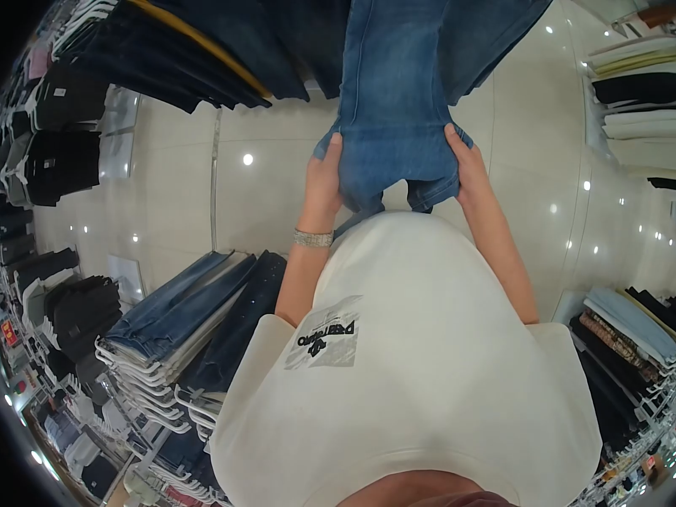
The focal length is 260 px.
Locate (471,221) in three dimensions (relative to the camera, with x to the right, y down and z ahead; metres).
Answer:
(0.220, -0.053, 0.385)

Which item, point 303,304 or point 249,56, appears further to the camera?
point 249,56

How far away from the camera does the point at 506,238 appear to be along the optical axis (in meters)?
0.35

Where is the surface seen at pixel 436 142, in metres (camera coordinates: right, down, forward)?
(0.149, -0.173, 0.354)

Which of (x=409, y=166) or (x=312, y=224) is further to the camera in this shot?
(x=312, y=224)

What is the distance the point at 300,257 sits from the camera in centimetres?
41.6

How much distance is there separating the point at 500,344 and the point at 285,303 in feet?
1.08

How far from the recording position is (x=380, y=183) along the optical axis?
14.87 inches

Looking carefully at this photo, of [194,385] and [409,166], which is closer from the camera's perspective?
[409,166]

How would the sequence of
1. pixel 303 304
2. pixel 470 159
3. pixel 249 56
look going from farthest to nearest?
pixel 249 56 > pixel 303 304 > pixel 470 159

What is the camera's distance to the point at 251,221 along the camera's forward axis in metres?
1.57

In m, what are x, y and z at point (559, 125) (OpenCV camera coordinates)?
(1.418, -0.846, 1.057)

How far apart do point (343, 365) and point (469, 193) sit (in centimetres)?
31.9

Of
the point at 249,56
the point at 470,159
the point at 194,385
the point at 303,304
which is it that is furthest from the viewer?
the point at 249,56

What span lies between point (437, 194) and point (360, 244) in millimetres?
164

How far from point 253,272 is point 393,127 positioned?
975mm

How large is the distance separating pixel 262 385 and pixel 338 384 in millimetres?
88

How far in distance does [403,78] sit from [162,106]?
1979 mm

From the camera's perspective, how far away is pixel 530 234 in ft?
4.47

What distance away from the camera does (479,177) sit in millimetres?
345

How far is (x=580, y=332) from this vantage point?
4.056ft

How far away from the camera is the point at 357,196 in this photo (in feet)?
1.39

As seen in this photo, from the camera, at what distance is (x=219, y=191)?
5.131 ft
